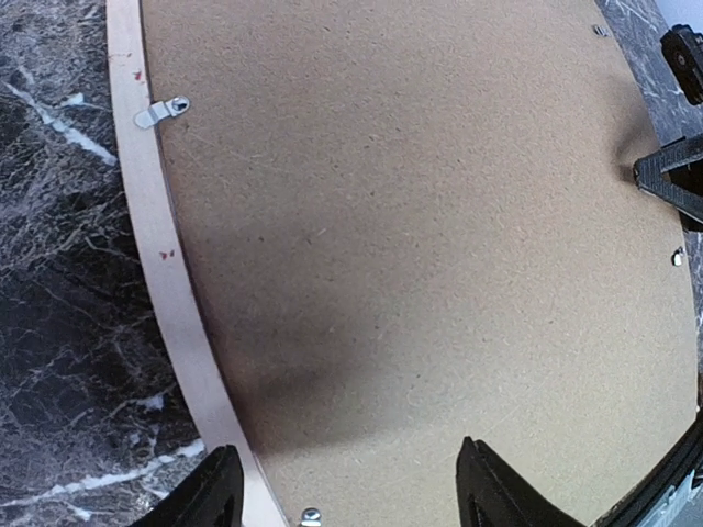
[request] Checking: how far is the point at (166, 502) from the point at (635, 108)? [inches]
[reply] 11.9 in
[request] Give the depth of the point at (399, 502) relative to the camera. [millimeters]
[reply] 139 mm
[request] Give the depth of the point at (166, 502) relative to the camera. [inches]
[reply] 2.4 in
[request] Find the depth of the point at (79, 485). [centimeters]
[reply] 11.7 cm
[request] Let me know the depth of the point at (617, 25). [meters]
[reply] 0.281 m
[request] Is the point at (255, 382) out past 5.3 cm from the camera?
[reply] Yes
